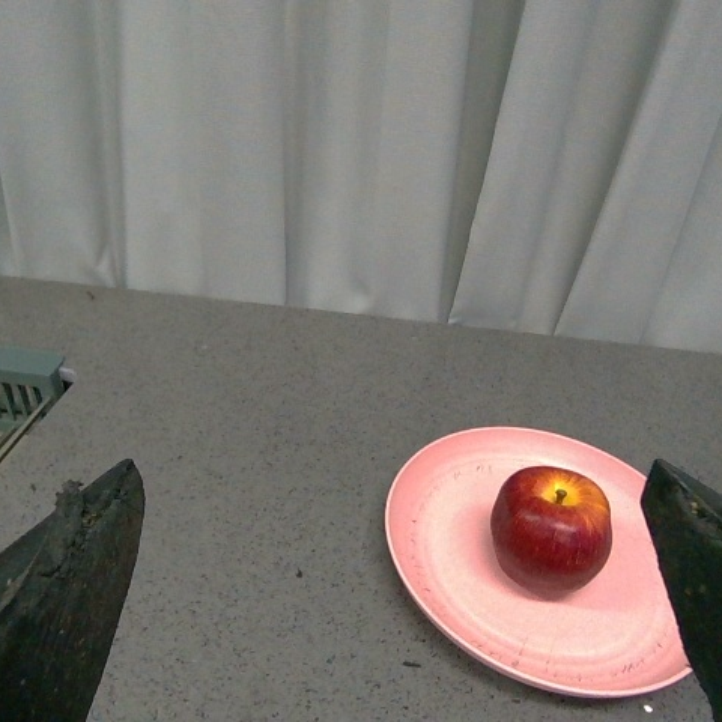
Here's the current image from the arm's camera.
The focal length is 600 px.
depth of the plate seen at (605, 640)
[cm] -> About 38.0 cm.
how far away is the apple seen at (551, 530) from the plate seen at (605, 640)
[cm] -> About 8.5 cm.
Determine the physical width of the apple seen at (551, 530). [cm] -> About 7.2 cm.
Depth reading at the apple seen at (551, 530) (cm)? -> About 36.7 cm.
